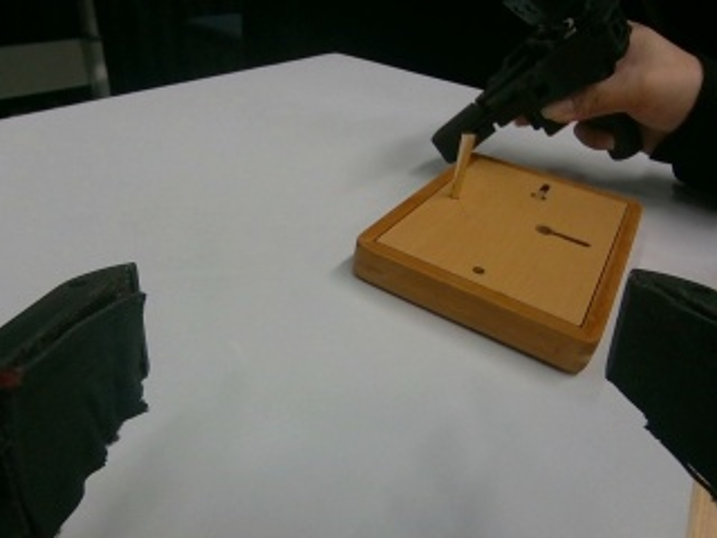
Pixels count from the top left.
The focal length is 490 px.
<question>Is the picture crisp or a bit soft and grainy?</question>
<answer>It is a bit soft and grainy, though the main objects are still easy to make out.</answer>
<question>What's the 3D distance the small peg at (462, 164) to the point at (169, 494)? [centimeters] Just the number.</question>
<answer>25</answer>
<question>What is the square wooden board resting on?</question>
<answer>The board is resting on a pale white or grey tabletop.</answer>
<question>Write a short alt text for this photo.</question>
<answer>A square wooden board with a peg standing up from it sits on a pale table, with a hand holding a black device behind it and dark gripper fingers in the foreground.</answer>
